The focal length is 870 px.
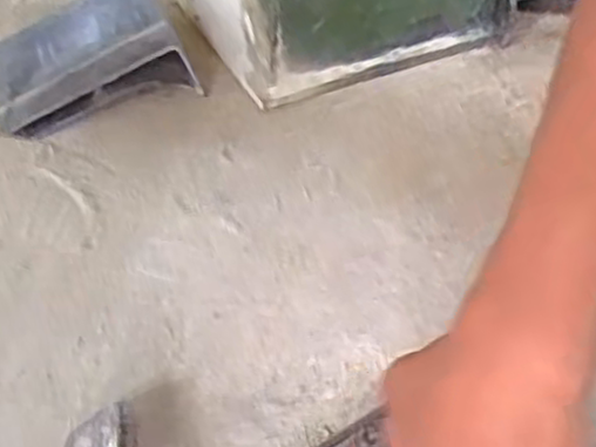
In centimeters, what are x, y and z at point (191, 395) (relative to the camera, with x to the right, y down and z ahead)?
(-6.2, 10.1, 50.7)

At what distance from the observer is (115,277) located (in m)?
0.548

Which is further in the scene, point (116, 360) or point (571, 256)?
point (116, 360)

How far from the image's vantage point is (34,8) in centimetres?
72.7

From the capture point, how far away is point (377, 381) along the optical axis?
502mm

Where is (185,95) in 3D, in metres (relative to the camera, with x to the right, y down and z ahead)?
(-0.082, -0.094, 0.629)

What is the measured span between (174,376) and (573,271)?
0.897 feet

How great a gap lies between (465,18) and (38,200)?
35.4 cm

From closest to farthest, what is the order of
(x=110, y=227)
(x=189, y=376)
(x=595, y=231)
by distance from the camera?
(x=595, y=231) < (x=189, y=376) < (x=110, y=227)

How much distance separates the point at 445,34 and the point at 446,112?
2.86 inches

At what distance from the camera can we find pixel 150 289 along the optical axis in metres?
0.542

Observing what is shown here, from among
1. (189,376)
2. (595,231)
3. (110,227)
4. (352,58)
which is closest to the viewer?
(595,231)

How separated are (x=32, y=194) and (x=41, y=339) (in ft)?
0.375

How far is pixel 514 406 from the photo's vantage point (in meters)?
0.317

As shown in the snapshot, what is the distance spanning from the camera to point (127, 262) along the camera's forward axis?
554mm

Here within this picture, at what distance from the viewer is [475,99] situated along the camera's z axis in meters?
0.659

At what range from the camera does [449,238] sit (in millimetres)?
562

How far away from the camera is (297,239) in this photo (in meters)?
0.565

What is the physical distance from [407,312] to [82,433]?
201 mm

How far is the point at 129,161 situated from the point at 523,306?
357mm

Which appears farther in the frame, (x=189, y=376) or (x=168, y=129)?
(x=168, y=129)

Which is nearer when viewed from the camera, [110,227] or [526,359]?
[526,359]

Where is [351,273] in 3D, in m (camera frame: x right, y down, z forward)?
(0.033, 0.032, 0.544)
